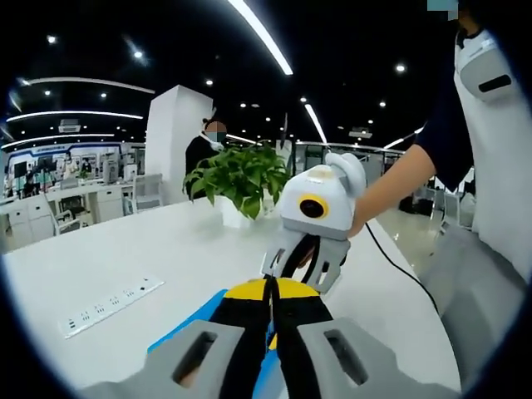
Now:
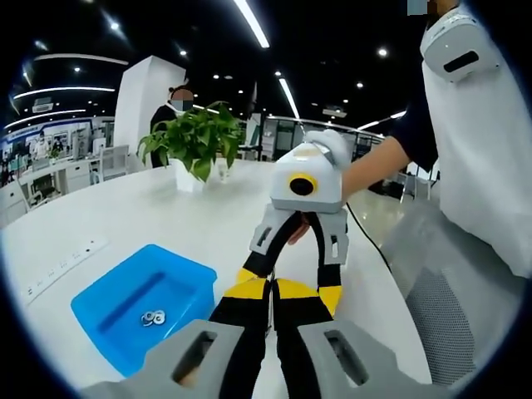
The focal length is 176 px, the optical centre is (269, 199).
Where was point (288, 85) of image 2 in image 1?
[313, 110]
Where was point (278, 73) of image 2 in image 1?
[303, 99]
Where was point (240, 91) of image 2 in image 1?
[267, 119]
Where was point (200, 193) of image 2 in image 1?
[248, 229]
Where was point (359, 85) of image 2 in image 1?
[382, 104]
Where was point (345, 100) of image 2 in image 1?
[370, 121]
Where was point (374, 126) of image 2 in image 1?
[399, 144]
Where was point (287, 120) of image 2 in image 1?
[314, 145]
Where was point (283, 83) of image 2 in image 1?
[308, 109]
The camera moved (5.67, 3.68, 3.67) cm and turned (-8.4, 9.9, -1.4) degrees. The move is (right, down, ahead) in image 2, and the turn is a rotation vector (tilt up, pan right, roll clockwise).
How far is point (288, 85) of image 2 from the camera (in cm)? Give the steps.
Match in image 1: (313, 110)
Lens distortion: too large to triangulate
Depth by eye ≈ 383.5 cm
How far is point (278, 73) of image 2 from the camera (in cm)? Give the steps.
Match in image 1: (303, 99)
Lens distortion: too large to triangulate
Depth by eye ≈ 328.5 cm
